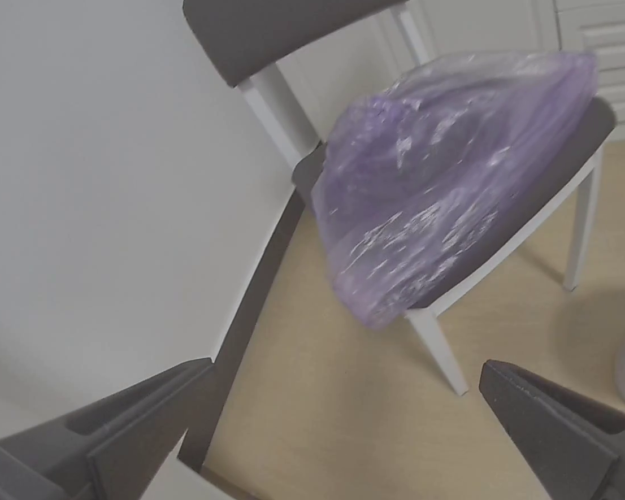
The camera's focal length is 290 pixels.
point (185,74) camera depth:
77 centimeters.
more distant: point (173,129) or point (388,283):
Point (173,129).
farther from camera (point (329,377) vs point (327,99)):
Point (327,99).
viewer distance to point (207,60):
83 centimeters.
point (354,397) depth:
63 centimeters.
